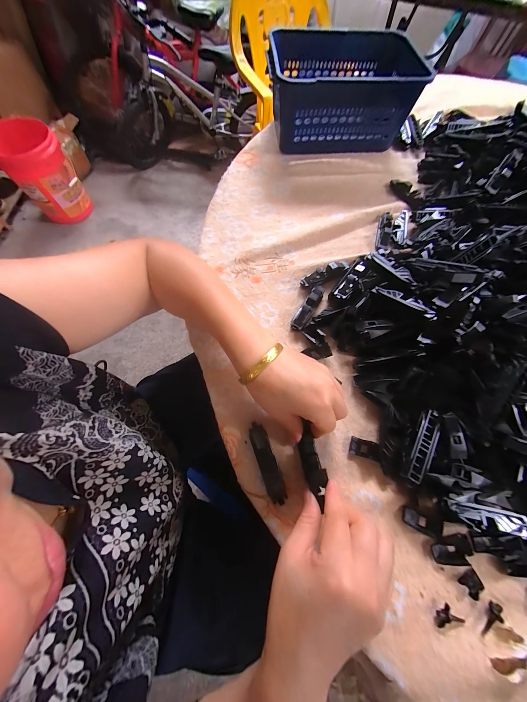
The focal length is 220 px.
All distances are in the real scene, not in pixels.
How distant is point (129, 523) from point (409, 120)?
2.633ft

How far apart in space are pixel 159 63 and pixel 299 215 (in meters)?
1.39

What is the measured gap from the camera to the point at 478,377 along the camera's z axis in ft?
0.77

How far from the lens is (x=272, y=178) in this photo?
0.40m

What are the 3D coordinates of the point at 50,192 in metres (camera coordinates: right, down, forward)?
(-1.001, -0.747, 1.055)

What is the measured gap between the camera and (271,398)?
20.1cm

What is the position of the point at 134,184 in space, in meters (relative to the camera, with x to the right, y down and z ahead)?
(-0.814, -1.053, 1.418)

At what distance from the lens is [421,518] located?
0.762 ft

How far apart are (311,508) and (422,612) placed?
13.8 cm

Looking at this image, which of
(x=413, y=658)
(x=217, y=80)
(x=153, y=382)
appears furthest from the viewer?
(x=217, y=80)

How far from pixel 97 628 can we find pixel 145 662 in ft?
0.23

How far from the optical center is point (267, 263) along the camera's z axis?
13.26 inches

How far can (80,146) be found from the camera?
1.23 m

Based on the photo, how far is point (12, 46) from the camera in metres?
0.97

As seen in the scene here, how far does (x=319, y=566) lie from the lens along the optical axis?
15.9 cm

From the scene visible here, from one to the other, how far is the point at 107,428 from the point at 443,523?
1.211 feet

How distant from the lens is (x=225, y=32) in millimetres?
1292

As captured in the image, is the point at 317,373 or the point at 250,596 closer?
the point at 317,373

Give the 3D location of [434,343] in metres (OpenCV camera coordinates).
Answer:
(0.195, -0.009, 0.255)

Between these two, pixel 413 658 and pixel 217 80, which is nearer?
pixel 413 658

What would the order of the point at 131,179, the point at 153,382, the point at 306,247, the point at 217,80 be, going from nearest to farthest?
the point at 306,247 < the point at 153,382 < the point at 217,80 < the point at 131,179

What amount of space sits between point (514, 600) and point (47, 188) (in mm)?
1781

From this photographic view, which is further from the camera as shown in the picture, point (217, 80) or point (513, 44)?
point (513, 44)
